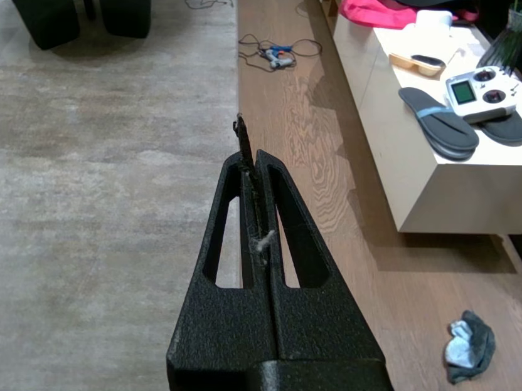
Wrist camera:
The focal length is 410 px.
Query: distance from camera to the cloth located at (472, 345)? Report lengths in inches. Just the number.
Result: 41.5
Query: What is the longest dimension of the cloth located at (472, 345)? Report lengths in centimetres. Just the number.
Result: 17.5
